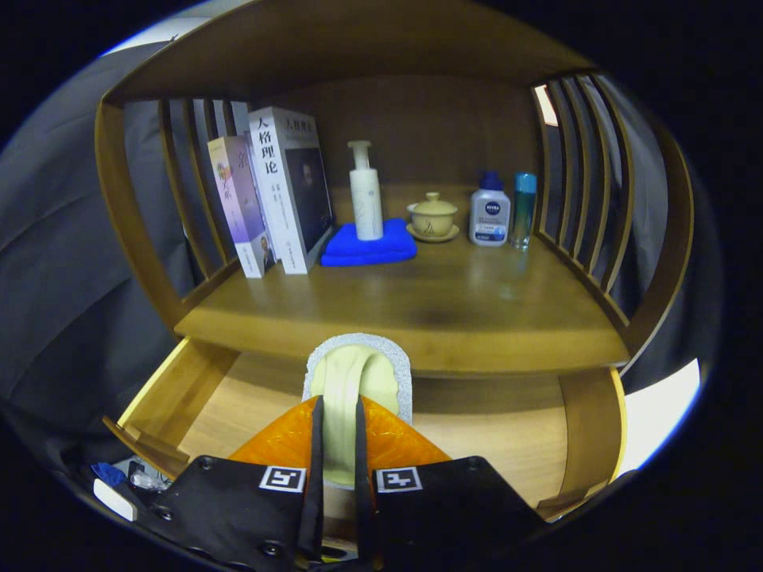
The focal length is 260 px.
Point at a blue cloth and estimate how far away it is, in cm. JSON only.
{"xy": [348, 251], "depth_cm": 35.9}
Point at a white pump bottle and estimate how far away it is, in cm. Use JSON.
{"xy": [366, 191], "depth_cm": 35.3}
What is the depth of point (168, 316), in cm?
27.9
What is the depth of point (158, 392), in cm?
22.9
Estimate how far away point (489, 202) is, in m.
0.320
